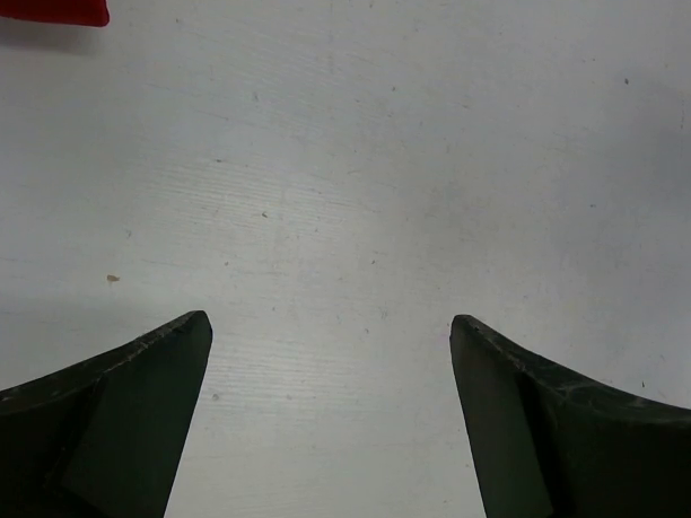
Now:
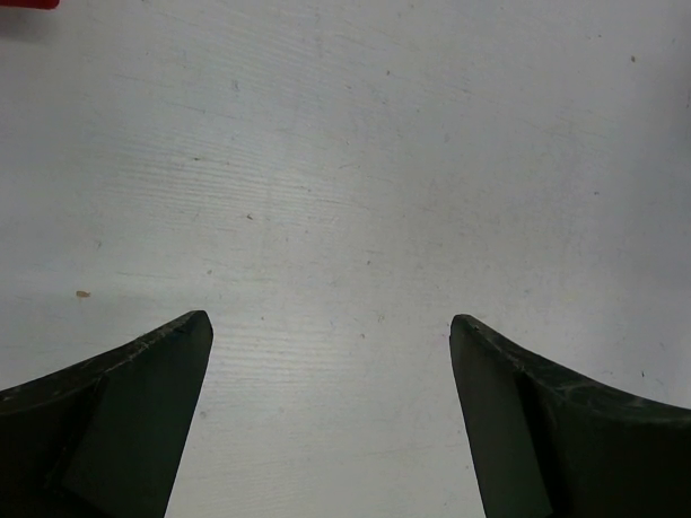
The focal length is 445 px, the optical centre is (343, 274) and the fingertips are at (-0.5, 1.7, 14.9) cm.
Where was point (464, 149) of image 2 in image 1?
[464, 160]
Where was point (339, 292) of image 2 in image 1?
[345, 288]
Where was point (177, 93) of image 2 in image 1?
[204, 102]
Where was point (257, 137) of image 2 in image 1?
[273, 143]
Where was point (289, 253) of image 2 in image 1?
[300, 249]
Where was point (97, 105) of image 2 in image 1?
[134, 110]
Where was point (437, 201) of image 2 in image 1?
[438, 207]
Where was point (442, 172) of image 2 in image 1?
[443, 180]
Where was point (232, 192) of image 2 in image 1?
[249, 192]
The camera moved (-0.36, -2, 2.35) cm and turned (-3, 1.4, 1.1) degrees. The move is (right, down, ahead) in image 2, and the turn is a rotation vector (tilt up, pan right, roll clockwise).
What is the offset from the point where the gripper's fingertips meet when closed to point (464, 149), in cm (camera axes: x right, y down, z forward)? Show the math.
Match in image 1: (464, 160)
Lens distortion: small
Without the rotation = (464, 160) rotated by (3, -1.4, -1.1) degrees = (452, 133)
Shift in y = 133 − 149 = -16 px
Pixels from centre = 133 − 274 = -141 px
Depth = (focal length × move down − pixels from centre × move ahead) ÷ shift = (445 × (-2) − (-141) × 2.35) ÷ (-16) = (-890 − (-331.35)) ÷ (-16) = -558.65 ÷ (-16) = 34.9 cm
Right of the camera = (x − centre x) × depth ÷ focal length = (464 − 343) × 34.9 ÷ 445 = 9.5 cm
Down from the camera = (y − centre y) × depth ÷ focal length = (149 − 274) × 34.9 ÷ 445 = -9.8 cm
Offset = (right, down, depth) − fingertips = (9.5, -9.8, 34.9) − (-0.5, 1.7, 14.9) = (10.0, -11.5, 20.0) cm
Between the fingers? no
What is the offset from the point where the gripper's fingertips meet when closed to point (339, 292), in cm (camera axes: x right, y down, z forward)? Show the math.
Match in image 1: (345, 288)
Lens distortion: small
Without the rotation = (345, 288) rotated by (3, -1.4, -1.1) degrees = (334, 265)
Shift in y = 265 − 292 = -27 px
Pixels from centre = 265 − 274 = -9 px
Depth = (focal length × move down − pixels from centre × move ahead) ÷ shift = (445 × (-2) − (-9) × 2.35) ÷ (-27) = (-890 − (-21.15)) ÷ (-27) = -868.85 ÷ (-27) = 32.2 cm
Right of the camera = (x − centre x) × depth ÷ focal length = (339 − 343) × 32.2 ÷ 445 = -0.3 cm
Down from the camera = (y − centre y) × depth ÷ focal length = (292 − 274) × 32.2 ÷ 445 = 1.3 cm
Offset = (right, down, depth) − fingertips = (-0.3, 1.3, 32.2) − (-0.5, 1.7, 14.9) = (0.2, -0.4, 17.3) cm
Between the fingers? no
